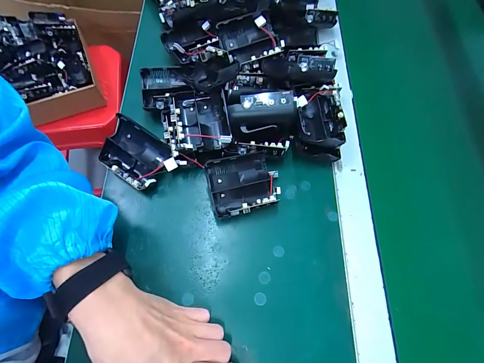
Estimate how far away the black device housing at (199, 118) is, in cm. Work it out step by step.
Edge pixels: (166, 126), (229, 126)
True size: about 7.9 cm
Size in pixels = 229 - 166 = 63 px
Focal length: about 270 px
Distance = focal length * true size / size in pixels = 270 * 7.9 / 63 = 33.9 cm
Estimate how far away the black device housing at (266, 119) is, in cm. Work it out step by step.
Edge pixels: (227, 117), (297, 117)
True size: about 8.4 cm
Size in pixels = 297 - 227 = 70 px
Distance = focal length * true size / size in pixels = 270 * 8.4 / 70 = 32.4 cm
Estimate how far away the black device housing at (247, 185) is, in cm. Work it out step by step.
Edge pixels: (207, 188), (278, 173)
True size: about 8.8 cm
Size in pixels = sqrt((278 - 207)^2 + (188 - 173)^2) = 73 px
Distance = focal length * true size / size in pixels = 270 * 8.8 / 73 = 32.5 cm
